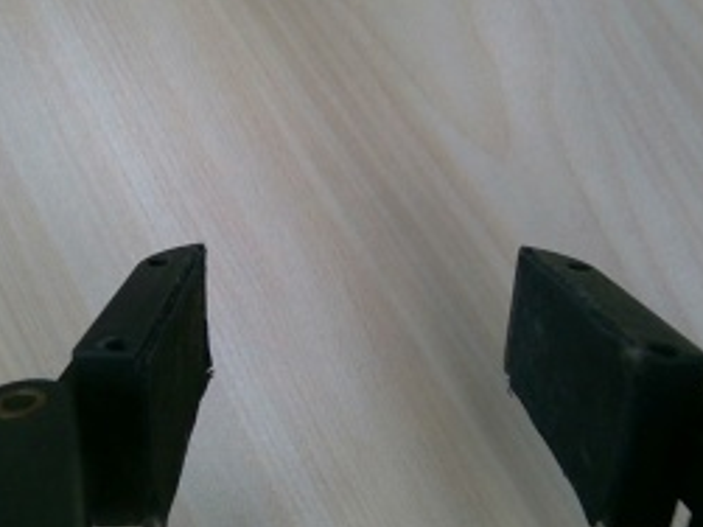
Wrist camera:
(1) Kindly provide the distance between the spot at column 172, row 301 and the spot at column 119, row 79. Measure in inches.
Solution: About 5.0 inches.
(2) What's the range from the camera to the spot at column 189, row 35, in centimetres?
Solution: Close to 18.0 centimetres.
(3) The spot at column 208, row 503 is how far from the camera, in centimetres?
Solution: Its depth is about 18.2 centimetres.
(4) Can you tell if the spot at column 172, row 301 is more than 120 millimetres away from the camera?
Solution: Nope
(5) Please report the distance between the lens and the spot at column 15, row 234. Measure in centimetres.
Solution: 18.5 centimetres or so.
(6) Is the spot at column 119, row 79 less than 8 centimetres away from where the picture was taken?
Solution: Nope
